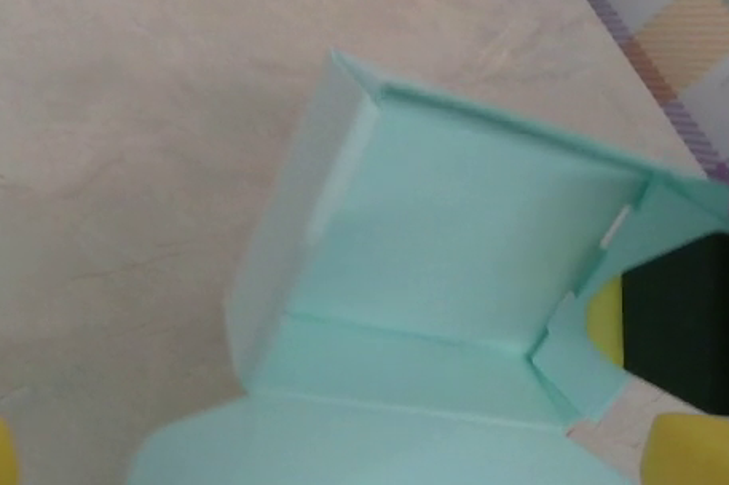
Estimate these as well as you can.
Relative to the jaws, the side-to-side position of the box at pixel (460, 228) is 5.1 cm right.
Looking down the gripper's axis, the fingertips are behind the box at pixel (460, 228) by 14.1 cm.
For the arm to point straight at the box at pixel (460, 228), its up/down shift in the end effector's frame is 3.6 cm down.
